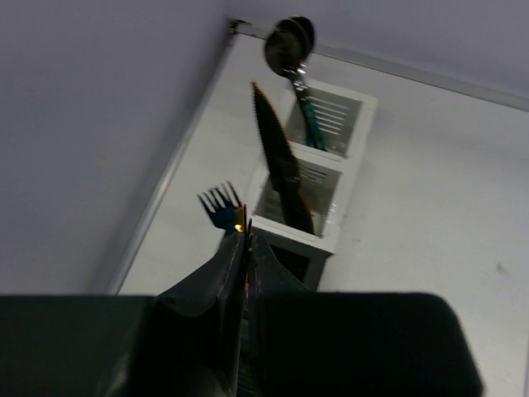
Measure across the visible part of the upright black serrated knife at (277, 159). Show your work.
Real span ≈ 3.0 cm
Edge pixels: (266, 162), (294, 155)
Span in the image = √((294 - 266)² + (162 - 155)²) = 29 px
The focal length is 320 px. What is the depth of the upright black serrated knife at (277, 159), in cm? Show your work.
Distance = focal length × real span / span in the image = 320 × 3.0 / 29 = 33.1 cm
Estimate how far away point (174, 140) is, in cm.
51.5
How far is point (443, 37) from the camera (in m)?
0.47
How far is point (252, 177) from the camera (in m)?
0.34
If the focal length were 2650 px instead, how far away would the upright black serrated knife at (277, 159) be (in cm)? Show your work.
Distance = focal length × real span / span in the image = 2650 × 3.0 / 29 = 274.1 cm
